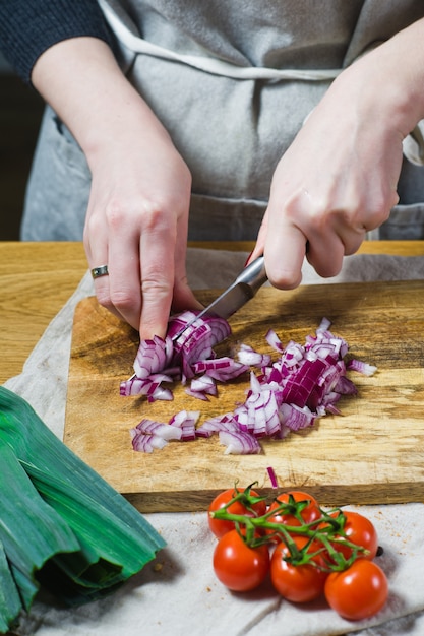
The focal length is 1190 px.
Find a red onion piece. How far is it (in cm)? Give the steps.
Position in the image: (239, 443)
Edge pixels: (219, 436), (261, 449)
Size in the image = sqrt((261 - 219)^2 + (449 - 436)^2) = 44 px
Physical size: about 4.0 cm
Distance from the camera = focal length * physical size / size in the image = 1190 * 4.0 / 44 = 108.2 cm
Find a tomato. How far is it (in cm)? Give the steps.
Position in the image: (240, 563)
Edge pixels: (218, 542), (261, 582)
Size in the image = sqrt((261 - 218)^2 + (582 - 542)^2) = 59 px
Physical size: about 4.8 cm
Distance from the camera = focal length * physical size / size in the image = 1190 * 4.8 / 59 = 96.8 cm
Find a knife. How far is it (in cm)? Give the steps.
Position in the image: (234, 294)
Edge pixels: (173, 340), (264, 268)
Size in the image = sqrt((264 - 173)^2 + (340 - 268)^2) = 116 px
Physical size: about 12.0 cm
Distance from the camera = focal length * physical size / size in the image = 1190 * 12.0 / 116 = 123.1 cm
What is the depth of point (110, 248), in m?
1.18
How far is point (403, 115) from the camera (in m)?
1.18
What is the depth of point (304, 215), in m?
1.15
